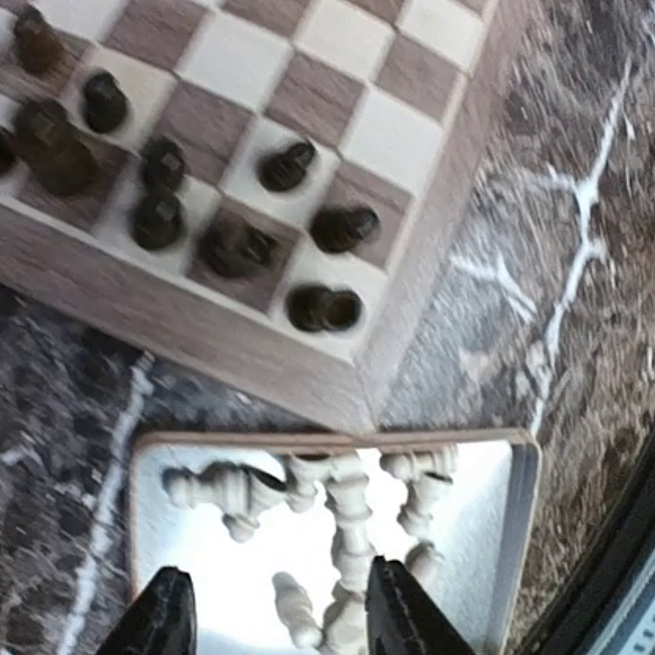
[request] How far do I need to slide sideways to line up with the chessboard @ (362, 41)?
(1) 3 cm left
(2) 3 cm right
[reply] 2
[request] How far from the tips of my gripper is the shallow grey metal tray @ (483, 520)?
(1) 9 cm
(2) 16 cm
[reply] 2
[request] Looking through the gripper camera, what's the vertical distance between the gripper's aim line and the chessboard @ (362, 41)?
(1) 10 cm down
(2) 10 cm up
[reply] 2
[request] What distance is the chessboard @ (362, 41) from the camera at?
(1) 35 cm
(2) 18 cm
[reply] 2
